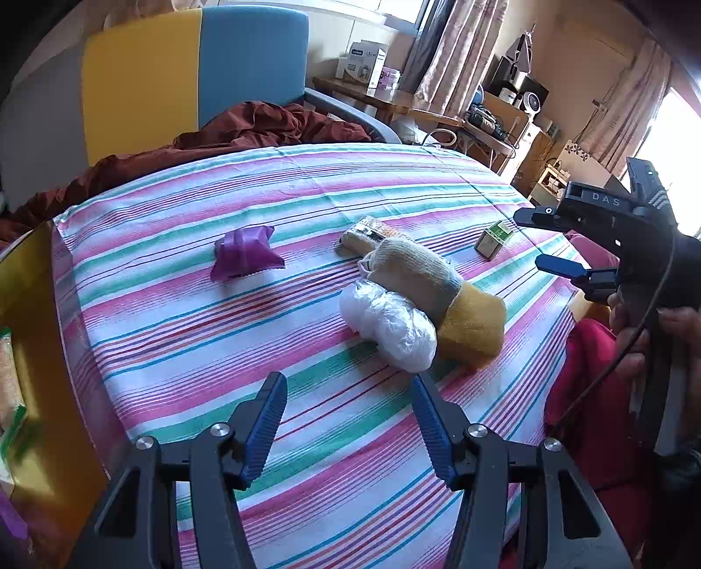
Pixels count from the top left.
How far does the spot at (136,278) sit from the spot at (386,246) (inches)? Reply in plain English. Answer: Somewhere around 8.2 inches.
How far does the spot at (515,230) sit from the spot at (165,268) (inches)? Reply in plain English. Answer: Somewhere around 19.8 inches.
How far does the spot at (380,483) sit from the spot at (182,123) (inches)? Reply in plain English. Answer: Somewhere around 36.4 inches.
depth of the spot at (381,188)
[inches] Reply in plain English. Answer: I'd estimate 13.6 inches.
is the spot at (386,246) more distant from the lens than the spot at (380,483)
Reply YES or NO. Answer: YES
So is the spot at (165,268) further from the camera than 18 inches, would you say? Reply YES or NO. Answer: NO
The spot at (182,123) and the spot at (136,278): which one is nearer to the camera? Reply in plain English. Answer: The spot at (136,278) is closest.
